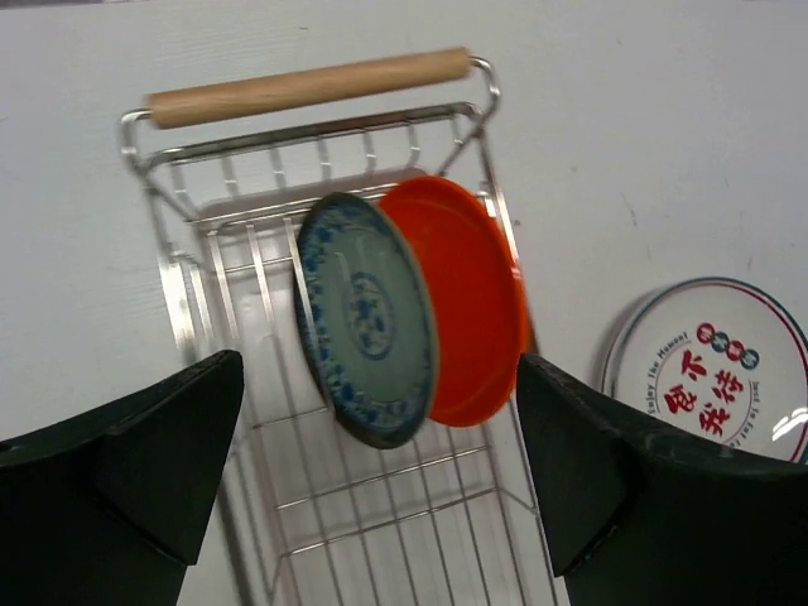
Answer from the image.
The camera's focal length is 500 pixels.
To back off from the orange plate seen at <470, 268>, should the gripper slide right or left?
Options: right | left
left
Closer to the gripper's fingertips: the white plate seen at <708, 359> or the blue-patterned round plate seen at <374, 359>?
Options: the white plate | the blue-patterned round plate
the blue-patterned round plate
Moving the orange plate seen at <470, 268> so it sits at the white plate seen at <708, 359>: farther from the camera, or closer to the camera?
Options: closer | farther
farther
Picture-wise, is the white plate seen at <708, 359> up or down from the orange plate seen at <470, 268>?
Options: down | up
down
